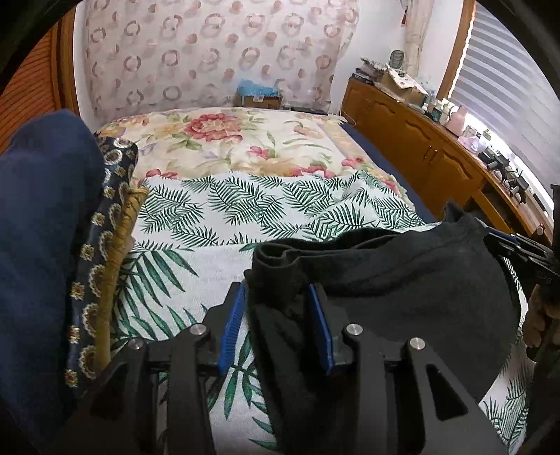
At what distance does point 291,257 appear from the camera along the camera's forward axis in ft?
0.409

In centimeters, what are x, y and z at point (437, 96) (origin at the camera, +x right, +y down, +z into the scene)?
(130.3, -112.5, 112.3)

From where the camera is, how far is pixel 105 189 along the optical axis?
89 mm

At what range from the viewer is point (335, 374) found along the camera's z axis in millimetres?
61

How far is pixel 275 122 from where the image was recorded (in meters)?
0.980

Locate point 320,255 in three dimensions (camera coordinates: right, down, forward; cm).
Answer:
(2.5, 1.3, 12.8)

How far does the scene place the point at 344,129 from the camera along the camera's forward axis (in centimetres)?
110.9

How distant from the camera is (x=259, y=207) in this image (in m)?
0.528

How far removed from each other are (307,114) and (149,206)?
1.061 metres

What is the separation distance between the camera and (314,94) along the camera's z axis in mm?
1626

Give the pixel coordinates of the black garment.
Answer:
(403, 277)

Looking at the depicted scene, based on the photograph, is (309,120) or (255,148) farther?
(309,120)

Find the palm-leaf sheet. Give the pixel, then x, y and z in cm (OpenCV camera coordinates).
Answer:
[196,217], at (-19.2, -3.8, 48.3)

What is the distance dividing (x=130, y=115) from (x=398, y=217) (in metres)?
1.949

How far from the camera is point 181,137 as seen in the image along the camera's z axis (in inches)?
30.08

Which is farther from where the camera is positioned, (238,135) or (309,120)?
(309,120)

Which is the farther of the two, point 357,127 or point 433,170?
point 357,127

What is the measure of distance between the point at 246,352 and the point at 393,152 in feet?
5.491

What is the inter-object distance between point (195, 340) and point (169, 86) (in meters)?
1.854
